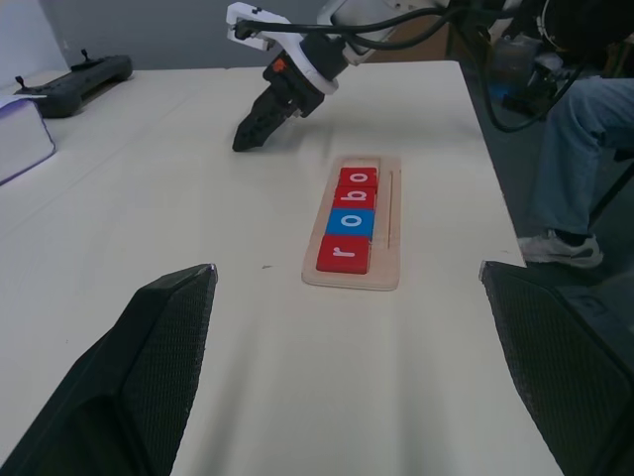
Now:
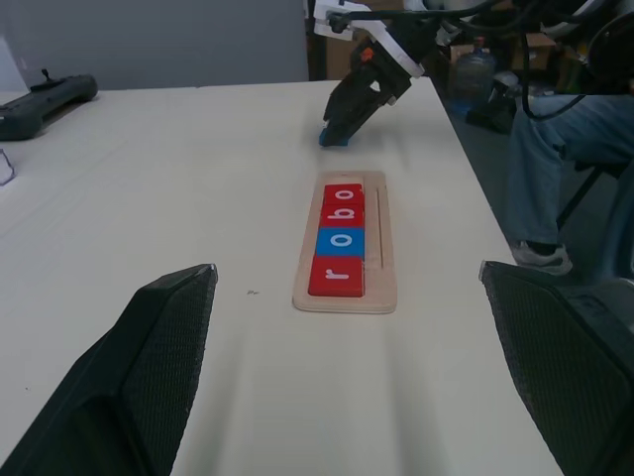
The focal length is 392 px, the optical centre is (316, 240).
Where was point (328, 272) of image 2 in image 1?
[336, 250]
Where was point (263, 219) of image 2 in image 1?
[280, 198]
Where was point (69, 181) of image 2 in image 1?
[104, 158]
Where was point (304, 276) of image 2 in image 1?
[314, 253]
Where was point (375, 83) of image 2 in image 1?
moved
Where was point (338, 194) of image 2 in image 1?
[352, 177]
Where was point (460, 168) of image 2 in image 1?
[477, 154]
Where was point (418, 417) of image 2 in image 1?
[406, 385]
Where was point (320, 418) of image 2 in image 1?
[317, 381]
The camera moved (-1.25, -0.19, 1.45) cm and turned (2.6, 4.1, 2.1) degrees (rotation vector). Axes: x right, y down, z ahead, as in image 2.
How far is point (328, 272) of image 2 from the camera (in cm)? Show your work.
Same point in image 1: (336, 250)
Lens distortion: small
With the camera's turn undone = (336, 250) rotated by (-2.6, -4.1, -2.1) degrees = (309, 268)
Disparity in x = 309 - 328 = -19 px
Pixels from centre = 309 - 316 = -7 px
Depth = (focal length × move right - pixels from centre × move ahead) / disparity = (392 × (-1.25) - (-7) × 1.45) / (-19) = (-490 - (-10.15)) / (-19) = -479.85 / (-19) = 25.3 cm
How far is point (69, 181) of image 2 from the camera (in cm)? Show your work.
Same point in image 1: (104, 158)
Lens distortion: small
With the camera's turn undone = (104, 158) rotated by (-2.6, -4.1, -2.1) degrees = (65, 182)
Disparity in x = 65 - 69 = -4 px, too small to triangulate
Depth by eye ≈ 39.5 cm
